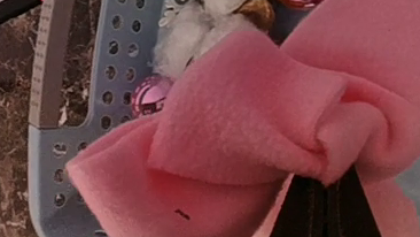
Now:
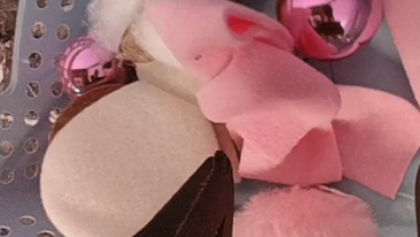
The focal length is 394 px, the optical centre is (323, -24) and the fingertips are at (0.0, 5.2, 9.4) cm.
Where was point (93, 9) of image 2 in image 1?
[159, 50]
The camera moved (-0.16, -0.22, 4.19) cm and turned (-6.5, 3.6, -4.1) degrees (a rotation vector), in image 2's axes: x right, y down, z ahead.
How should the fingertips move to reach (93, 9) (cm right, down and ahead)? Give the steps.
In image 1: (159, 50)
Lens distortion: too large to triangulate
Depth by eye: about 15.2 cm
Right of the camera: about -10.1 cm
Down from the camera: about 1.4 cm
Offset = (right, down, depth) - fingertips = (-10.1, 1.4, 15.2) - (0.0, 5.2, 9.4) = (-10.1, -3.8, 5.8) cm
Between the fingers? no
